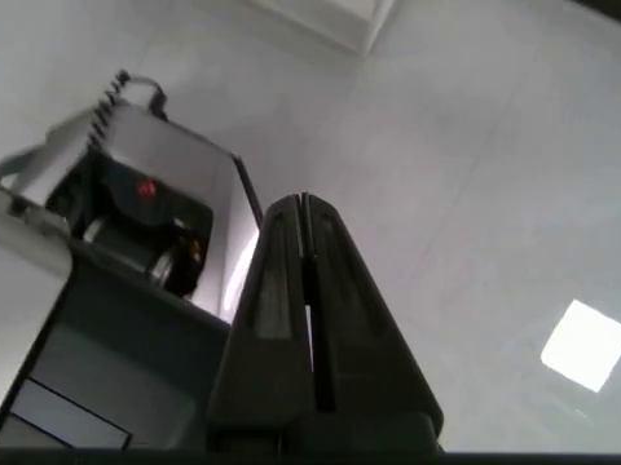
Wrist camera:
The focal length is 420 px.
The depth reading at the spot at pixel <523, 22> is 0.932m.
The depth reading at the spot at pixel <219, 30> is 0.948m.
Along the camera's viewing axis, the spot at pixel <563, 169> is 0.944m out.
